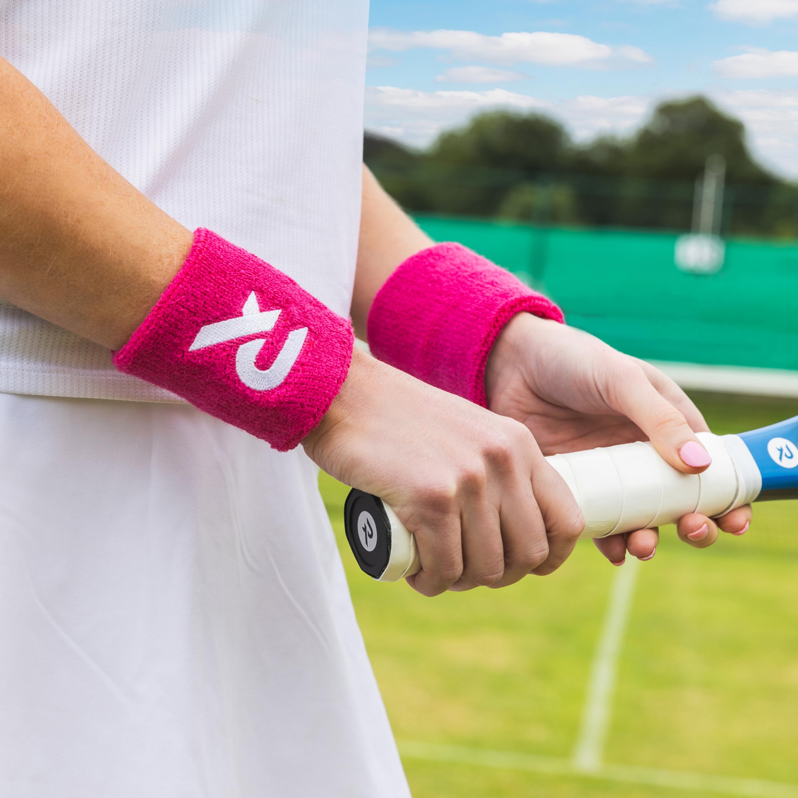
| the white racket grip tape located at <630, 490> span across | 37 mm |
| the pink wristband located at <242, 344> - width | 75 mm |
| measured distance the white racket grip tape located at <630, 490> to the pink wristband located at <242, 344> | 189 mm |
